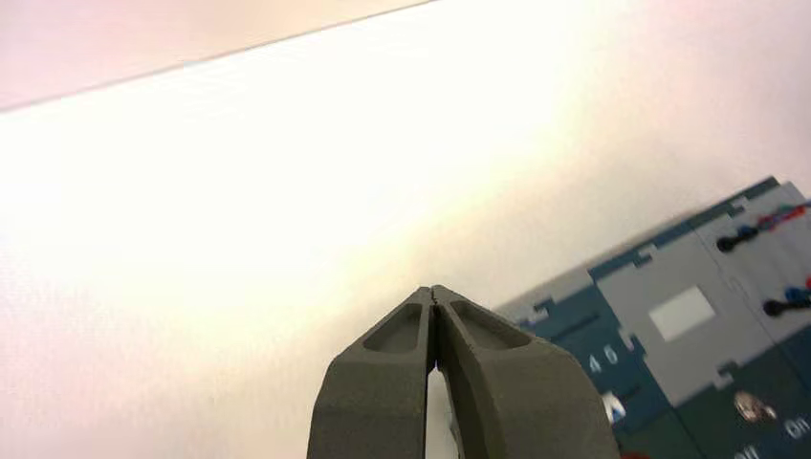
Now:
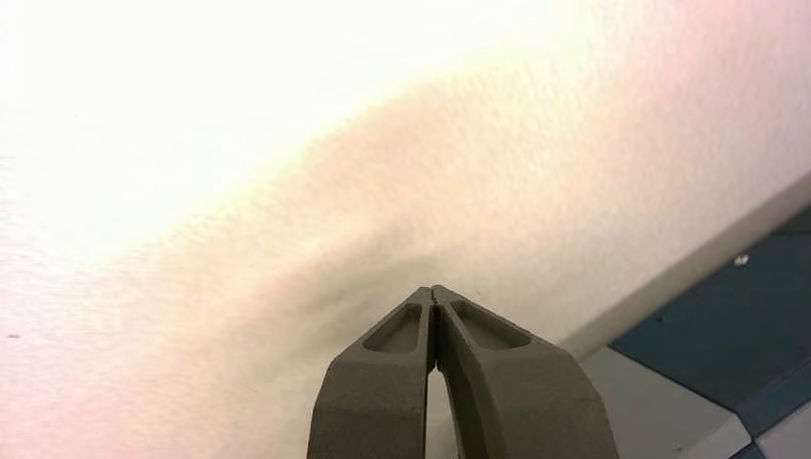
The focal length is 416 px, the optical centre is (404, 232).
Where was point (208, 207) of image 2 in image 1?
[363, 203]
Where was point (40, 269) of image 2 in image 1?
[280, 219]
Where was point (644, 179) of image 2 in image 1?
[573, 219]
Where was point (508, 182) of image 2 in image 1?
[506, 211]
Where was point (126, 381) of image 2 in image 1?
[308, 278]
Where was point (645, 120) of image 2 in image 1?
[573, 193]
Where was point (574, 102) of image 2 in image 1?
[539, 181]
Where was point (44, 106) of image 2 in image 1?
[299, 152]
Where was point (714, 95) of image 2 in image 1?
[607, 186]
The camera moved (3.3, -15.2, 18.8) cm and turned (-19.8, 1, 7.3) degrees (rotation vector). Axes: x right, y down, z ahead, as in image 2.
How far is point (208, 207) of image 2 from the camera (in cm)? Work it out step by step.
In image 1: (363, 203)
Lens distortion: small
Without the rotation = (363, 203) rotated by (19.8, -1, -7.3) degrees = (338, 56)
Shift in y = 56 − 207 = -151 px
Pixels from centre = 56 − 232 = -176 px
Depth = (focal length × move down − pixels from centre × move ahead) / shift = (416 × (-15.2) − (-176) × 18.8) / (-151) = (-6323.2 − (-3308.8)) / (-151) = -3014.4 / (-151) = 20.0 cm
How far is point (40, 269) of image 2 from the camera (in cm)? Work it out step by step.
In image 1: (280, 219)
Lens distortion: small
Without the rotation = (280, 219) rotated by (19.8, -1, -7.3) degrees = (253, 86)
Shift in x = 253 − 40 = 213 px
Pixels from centre = 253 − 404 = -151 px
Depth = (focal length × move right − pixels from centre × move ahead) / shift = (416 × 3.3 − (-151) × 18.8) / 213 = (1372.8 − (-2838.8)) / 213 = 4211.6 / 213 = 19.8 cm
